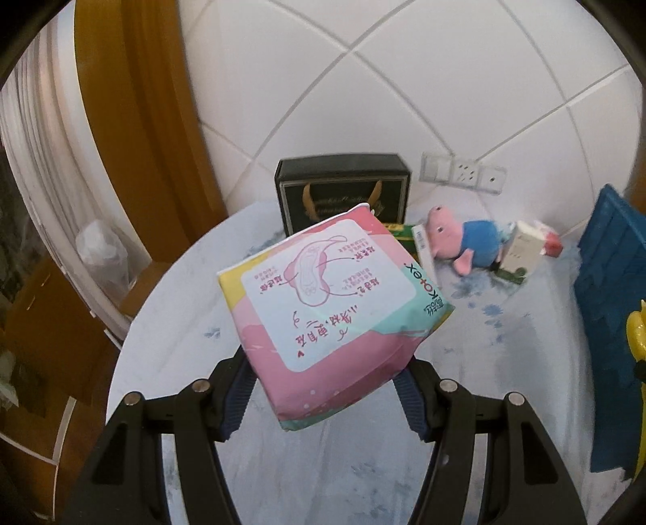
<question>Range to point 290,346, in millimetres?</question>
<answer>Close to 82 millimetres.</answer>
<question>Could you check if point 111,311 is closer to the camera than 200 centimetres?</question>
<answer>Yes.</answer>
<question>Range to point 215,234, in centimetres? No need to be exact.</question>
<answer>Maybe 66 centimetres.</answer>
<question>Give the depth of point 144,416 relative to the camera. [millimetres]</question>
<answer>I'd say 55 millimetres.</answer>
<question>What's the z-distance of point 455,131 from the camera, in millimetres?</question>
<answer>Looks like 481 millimetres.</answer>
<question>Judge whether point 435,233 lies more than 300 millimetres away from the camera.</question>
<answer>Yes.</answer>
